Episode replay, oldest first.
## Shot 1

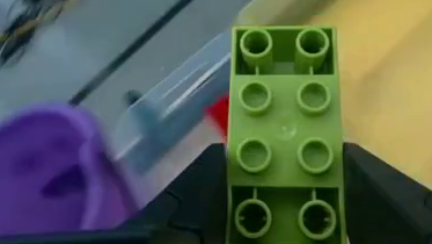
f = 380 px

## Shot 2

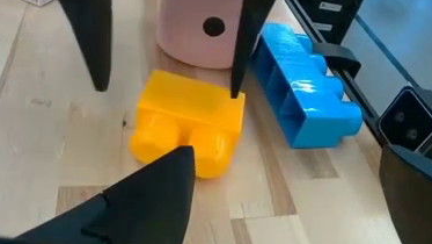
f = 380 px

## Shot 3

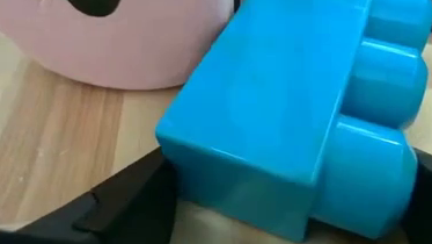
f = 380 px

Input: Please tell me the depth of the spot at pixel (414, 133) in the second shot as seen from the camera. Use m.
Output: 0.261 m.
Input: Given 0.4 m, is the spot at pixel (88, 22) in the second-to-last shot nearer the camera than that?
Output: Yep.
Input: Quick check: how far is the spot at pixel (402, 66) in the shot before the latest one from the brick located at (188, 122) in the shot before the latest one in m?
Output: 2.370 m.
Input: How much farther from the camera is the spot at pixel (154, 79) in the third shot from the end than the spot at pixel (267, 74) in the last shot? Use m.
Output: 1.690 m.
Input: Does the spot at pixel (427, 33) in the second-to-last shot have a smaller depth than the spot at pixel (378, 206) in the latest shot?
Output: Nope.
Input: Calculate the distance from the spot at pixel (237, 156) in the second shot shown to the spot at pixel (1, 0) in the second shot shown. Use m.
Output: 0.237 m.
